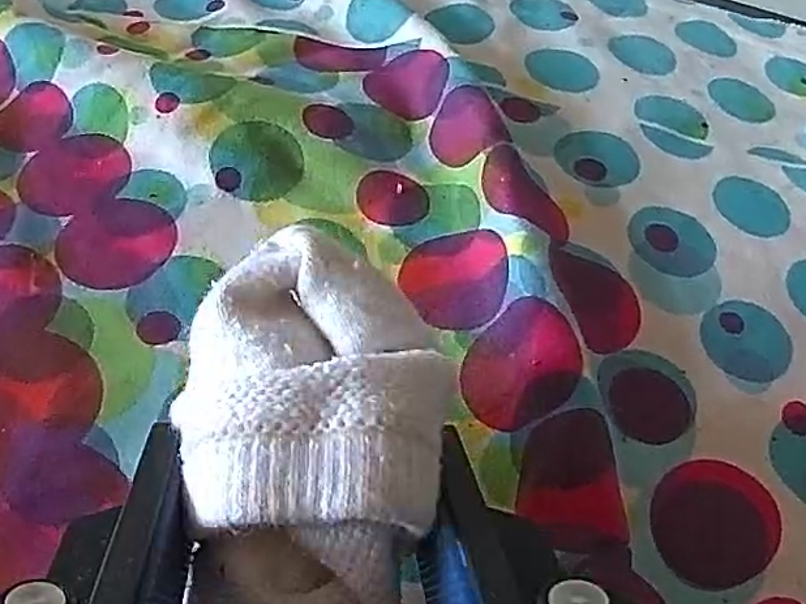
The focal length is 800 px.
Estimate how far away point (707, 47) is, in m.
0.255
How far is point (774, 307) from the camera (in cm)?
17.3
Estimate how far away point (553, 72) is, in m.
0.241
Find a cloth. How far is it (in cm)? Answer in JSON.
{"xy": [311, 408], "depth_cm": 10.1}
